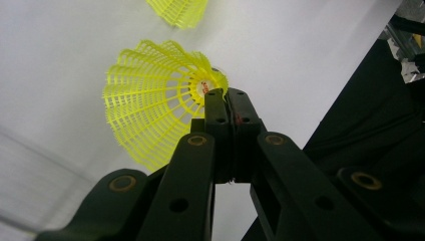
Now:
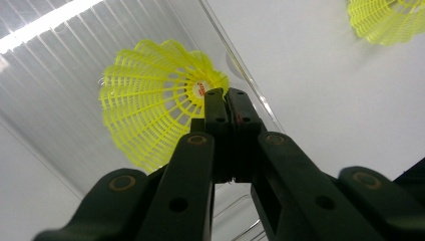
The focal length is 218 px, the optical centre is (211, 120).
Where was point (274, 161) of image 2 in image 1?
on the gripper
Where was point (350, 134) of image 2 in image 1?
hidden
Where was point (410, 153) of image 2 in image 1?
[299, 127]
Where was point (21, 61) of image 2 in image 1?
out of view
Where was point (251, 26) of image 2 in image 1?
[15, 51]
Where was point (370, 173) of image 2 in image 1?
on the gripper
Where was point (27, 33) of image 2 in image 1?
out of view
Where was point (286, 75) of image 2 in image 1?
[95, 93]
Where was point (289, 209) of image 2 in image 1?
on the gripper
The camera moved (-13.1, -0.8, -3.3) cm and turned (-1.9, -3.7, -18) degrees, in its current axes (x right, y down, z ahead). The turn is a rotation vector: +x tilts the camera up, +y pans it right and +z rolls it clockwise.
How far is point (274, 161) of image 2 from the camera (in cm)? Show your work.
Same point in image 1: it moves with the camera, so can't triangulate
Depth by eye ≈ 6.9 cm
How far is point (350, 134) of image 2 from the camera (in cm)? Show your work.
Same point in image 1: hidden, so can't triangulate
Depth by eye ≈ 22.4 cm
